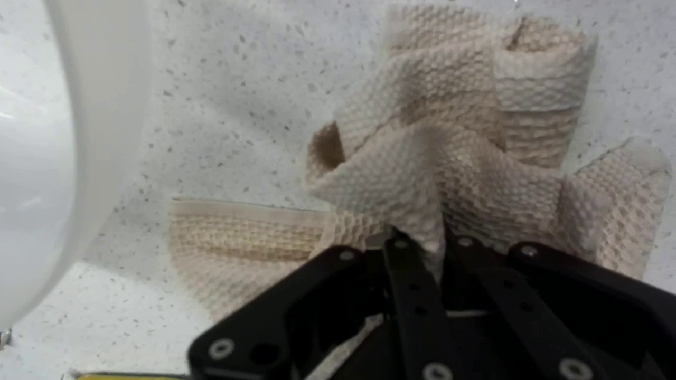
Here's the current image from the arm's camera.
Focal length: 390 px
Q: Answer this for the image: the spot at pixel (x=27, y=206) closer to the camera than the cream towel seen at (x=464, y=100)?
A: No
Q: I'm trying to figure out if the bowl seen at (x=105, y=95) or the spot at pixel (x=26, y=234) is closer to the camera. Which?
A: Should be the bowl seen at (x=105, y=95).
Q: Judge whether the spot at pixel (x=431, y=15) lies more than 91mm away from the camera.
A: Yes
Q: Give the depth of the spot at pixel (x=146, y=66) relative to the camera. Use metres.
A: I'd say 0.16m.
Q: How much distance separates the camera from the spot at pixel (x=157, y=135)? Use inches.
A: 7in.
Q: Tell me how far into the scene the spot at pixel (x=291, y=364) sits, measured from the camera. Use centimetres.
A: That's 9cm.
